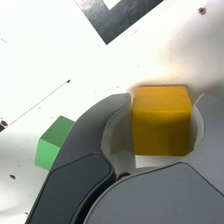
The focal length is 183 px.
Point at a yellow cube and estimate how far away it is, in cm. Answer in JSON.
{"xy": [160, 120], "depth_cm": 11.5}
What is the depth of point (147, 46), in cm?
14.6
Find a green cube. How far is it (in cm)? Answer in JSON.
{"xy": [52, 143], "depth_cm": 16.4}
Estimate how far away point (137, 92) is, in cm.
14.5
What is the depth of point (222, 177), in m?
0.057
